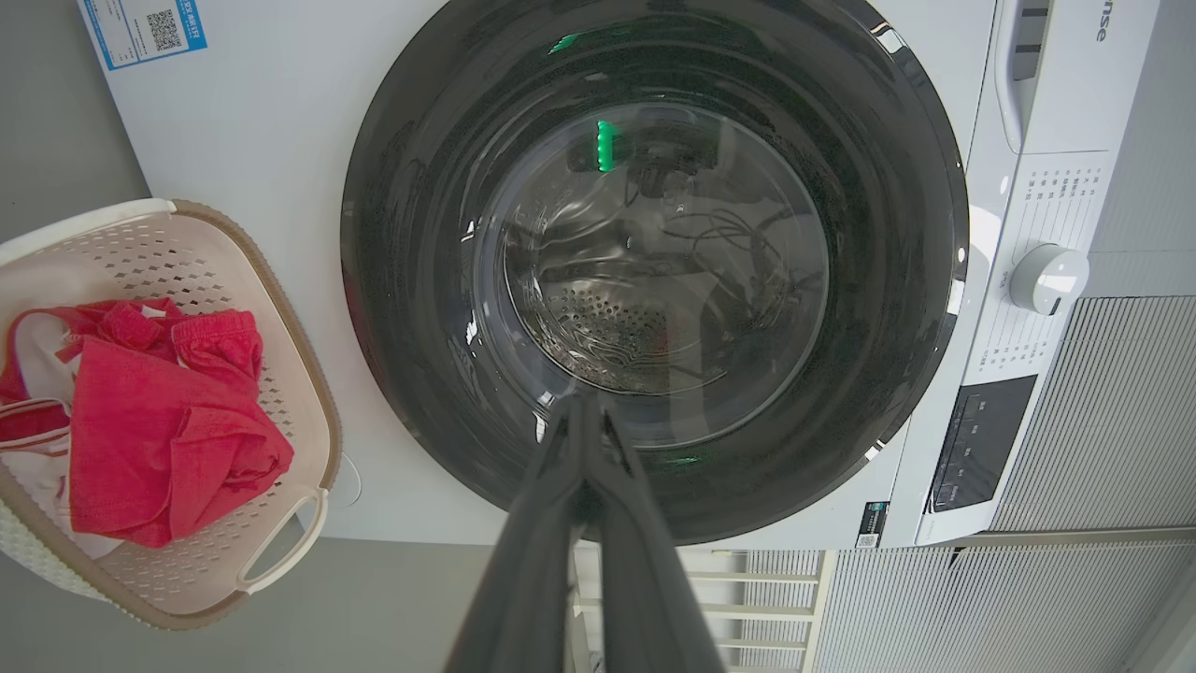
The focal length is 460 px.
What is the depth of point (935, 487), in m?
0.42
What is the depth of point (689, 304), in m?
0.37
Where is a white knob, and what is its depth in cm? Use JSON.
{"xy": [1048, 281], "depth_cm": 31.8}
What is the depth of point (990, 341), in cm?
35.1
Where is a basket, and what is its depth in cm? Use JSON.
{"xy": [147, 249], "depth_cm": 33.2}
